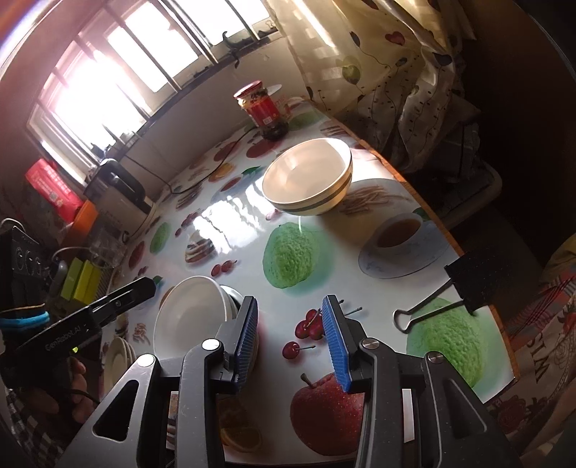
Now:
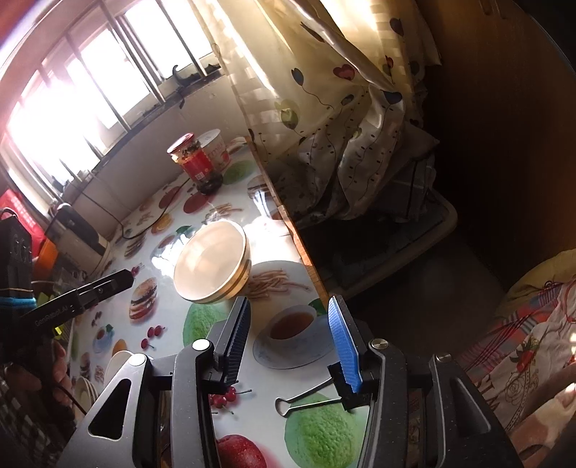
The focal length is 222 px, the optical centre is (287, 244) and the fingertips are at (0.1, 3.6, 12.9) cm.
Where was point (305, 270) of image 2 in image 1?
[401, 185]
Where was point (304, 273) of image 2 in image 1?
[401, 188]
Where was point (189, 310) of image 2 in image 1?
[271, 236]
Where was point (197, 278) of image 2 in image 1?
[289, 189]
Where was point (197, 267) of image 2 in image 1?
[288, 181]
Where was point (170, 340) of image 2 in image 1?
[243, 274]
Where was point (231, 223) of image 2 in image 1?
[324, 141]
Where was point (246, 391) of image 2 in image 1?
[355, 310]
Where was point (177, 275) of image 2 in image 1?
[266, 189]
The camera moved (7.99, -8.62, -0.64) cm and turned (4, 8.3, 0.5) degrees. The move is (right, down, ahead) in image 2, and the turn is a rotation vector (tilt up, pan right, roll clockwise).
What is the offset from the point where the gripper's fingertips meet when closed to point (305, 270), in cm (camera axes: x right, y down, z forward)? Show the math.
Match in image 1: (401, 185)
Lens distortion: too large to triangulate
Depth ≈ 26.4 cm
Right of the camera = (x - centre x) × depth / focal length = (305 - 287) × 26.4 / 222 = 2.1 cm
Down from the camera = (y - centre y) × depth / focal length = (270 - 244) × 26.4 / 222 = 3.1 cm
Offset = (right, down, depth) - fingertips = (2.1, 3.1, 26.4) - (0.1, 3.6, 12.9) = (2.0, -0.5, 13.5) cm
Between the fingers? no
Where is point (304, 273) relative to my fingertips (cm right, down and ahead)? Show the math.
Match in image 1: (401, 188)
Lens distortion: too large to triangulate
Depth ≈ 26.2 cm
Right of the camera = (x - centre x) × depth / focal length = (304 - 287) × 26.2 / 222 = 2.0 cm
Down from the camera = (y - centre y) × depth / focal length = (273 - 244) × 26.2 / 222 = 3.4 cm
Offset = (right, down, depth) - fingertips = (2.0, 3.4, 26.2) - (0.1, 3.6, 12.9) = (1.9, -0.2, 13.3) cm
Between the fingers? no
